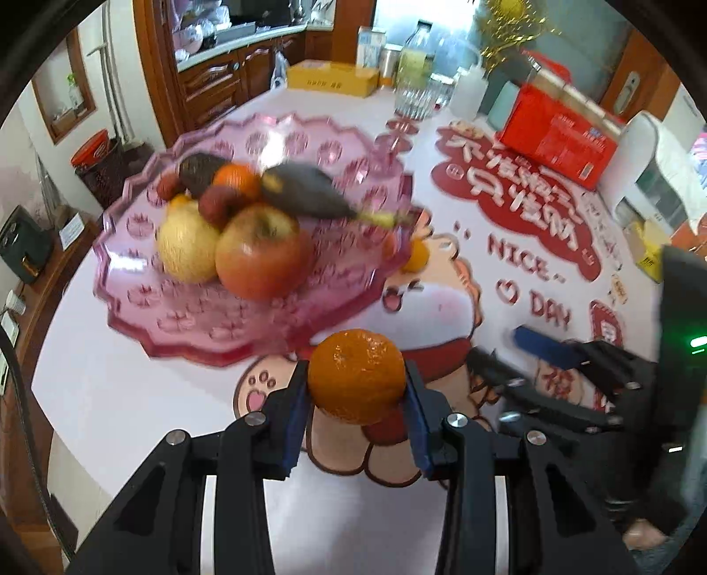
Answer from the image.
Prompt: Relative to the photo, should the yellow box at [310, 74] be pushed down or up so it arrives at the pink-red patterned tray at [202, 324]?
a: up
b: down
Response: b

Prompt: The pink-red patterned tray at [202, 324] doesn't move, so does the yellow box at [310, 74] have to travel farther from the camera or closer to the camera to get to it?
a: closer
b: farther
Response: a

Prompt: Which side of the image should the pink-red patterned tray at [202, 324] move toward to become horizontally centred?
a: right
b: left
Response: a

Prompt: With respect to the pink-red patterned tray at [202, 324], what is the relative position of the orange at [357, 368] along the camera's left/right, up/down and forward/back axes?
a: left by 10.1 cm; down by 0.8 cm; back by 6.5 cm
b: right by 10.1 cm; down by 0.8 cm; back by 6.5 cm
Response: b

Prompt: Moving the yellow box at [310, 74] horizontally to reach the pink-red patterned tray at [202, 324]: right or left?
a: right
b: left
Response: b

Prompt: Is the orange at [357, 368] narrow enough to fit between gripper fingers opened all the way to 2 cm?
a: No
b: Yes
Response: a

